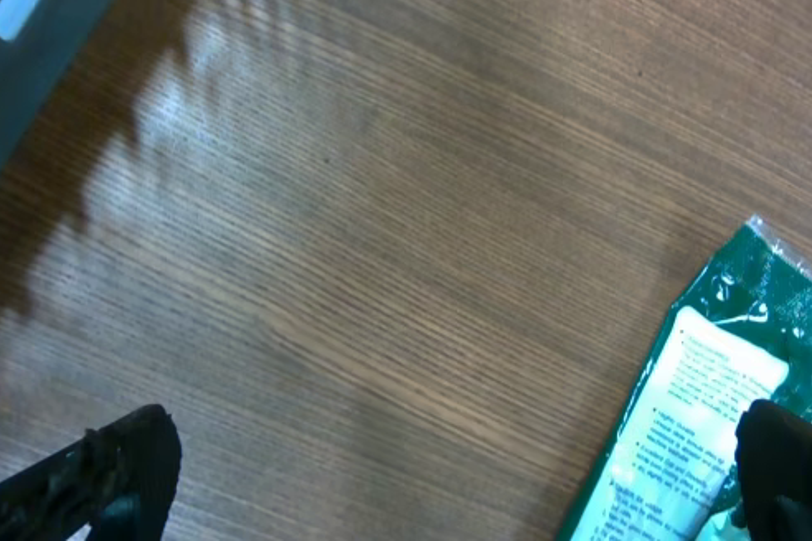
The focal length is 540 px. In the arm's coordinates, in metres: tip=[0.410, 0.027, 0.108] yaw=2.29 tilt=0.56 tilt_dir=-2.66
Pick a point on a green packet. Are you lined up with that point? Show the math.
Green packet: pixel (771, 335)
Where the gripper would land: (412, 354)
Error right in the picture ≈ 0.153 m
Error up in the picture ≈ 0.007 m
Picture right, in the arm's axes = (cos(yaw), sin(yaw)) = (cos(2.29), sin(2.29)) = (-0.659, 0.752)
Picture up, in the arm's axes = (-sin(yaw), cos(yaw)) = (-0.752, -0.659)
Move = error right × picture right + error up × picture up = 0.153 × (-0.659, 0.752) + 0.007 × (-0.752, -0.659) = (-0.106, 0.110) m
Target = tip + move = (0.410, 0.027) + (-0.106, 0.110) = (0.304, 0.137) m
Length of the move = √((-0.106)² + 0.110²) = 0.153 m
Lined up (within 0.02 m)? 0.153 ≥ 0.02, so no
